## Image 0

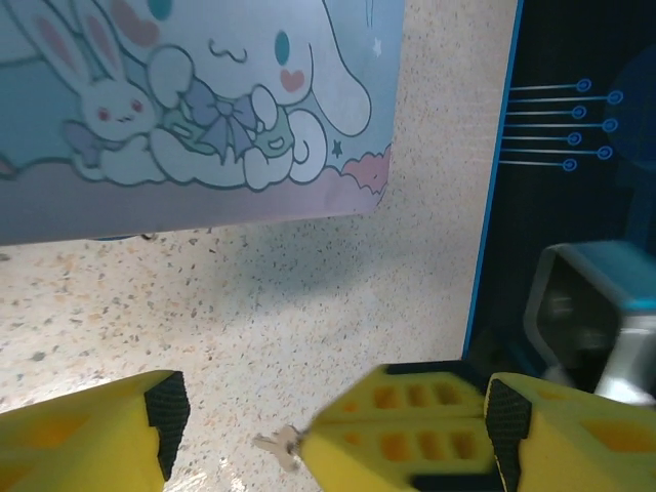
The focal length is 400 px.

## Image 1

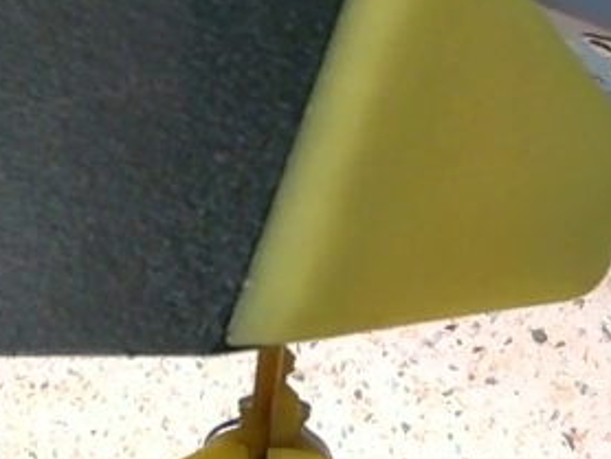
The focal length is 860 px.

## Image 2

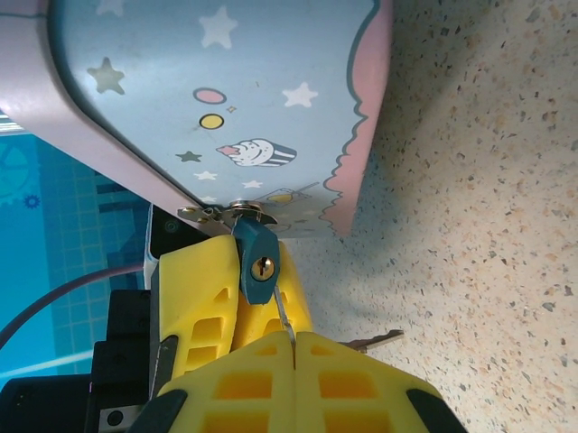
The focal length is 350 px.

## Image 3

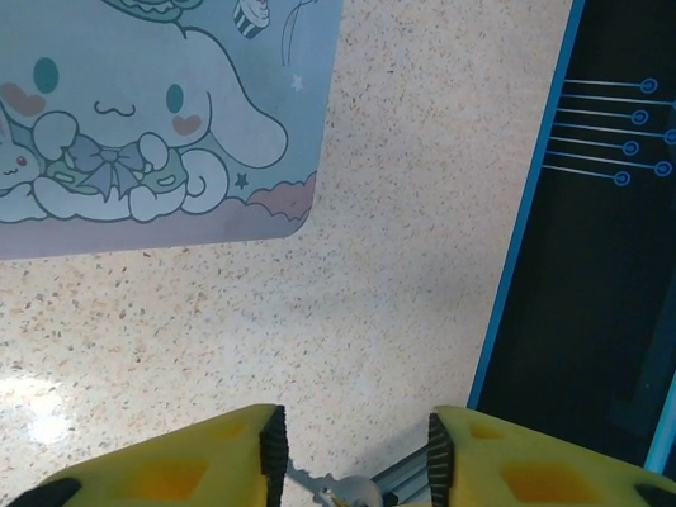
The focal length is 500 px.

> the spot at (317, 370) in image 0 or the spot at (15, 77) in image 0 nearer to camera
The spot at (15, 77) in image 0 sits closer.
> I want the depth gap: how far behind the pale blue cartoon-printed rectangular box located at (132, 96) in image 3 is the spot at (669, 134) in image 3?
Just about 41.4 cm.
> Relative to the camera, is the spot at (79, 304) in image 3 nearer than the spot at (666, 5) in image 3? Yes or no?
yes
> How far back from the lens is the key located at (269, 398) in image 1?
That's 9.3 cm.
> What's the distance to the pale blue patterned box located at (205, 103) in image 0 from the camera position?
I'd estimate 8.8 cm.
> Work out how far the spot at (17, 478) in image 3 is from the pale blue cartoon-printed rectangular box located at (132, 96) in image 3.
About 18.3 cm.
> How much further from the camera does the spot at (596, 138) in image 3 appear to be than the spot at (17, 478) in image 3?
My estimate is 38.2 cm.
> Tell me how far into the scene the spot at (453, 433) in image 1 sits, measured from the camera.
The depth is 21.7 cm.
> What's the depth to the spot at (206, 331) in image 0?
Its depth is about 19.4 cm.
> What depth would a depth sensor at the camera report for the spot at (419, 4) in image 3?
The spot at (419, 4) in image 3 sits about 34.1 cm away.
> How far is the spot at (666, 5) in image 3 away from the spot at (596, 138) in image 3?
roughly 16.3 cm
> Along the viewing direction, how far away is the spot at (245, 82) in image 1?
It's 5.7 cm away.
